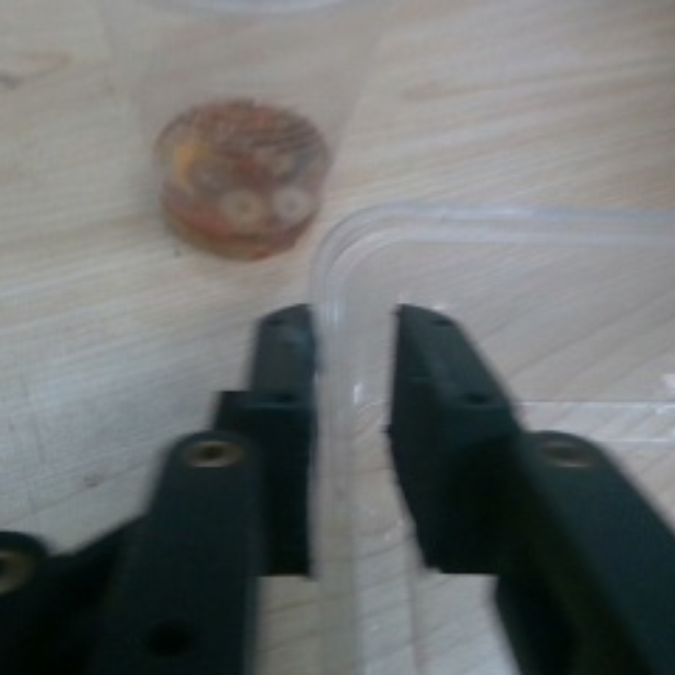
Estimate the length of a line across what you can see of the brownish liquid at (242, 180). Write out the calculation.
True size ≈ 4.5 cm
Opposite edges: (164, 180), (322, 180)
Size in the image = 322 - 164 = 158 px
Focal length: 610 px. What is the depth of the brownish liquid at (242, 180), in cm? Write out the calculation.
Depth = focal length * true size / size in the image = 610 * 4.5 / 158 = 17.4 cm
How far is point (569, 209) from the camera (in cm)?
20.0
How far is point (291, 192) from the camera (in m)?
0.17
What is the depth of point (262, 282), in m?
0.18
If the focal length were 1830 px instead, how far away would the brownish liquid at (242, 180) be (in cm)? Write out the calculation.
Depth = focal length * true size / size in the image = 1830 * 4.5 / 158 = 52.1 cm
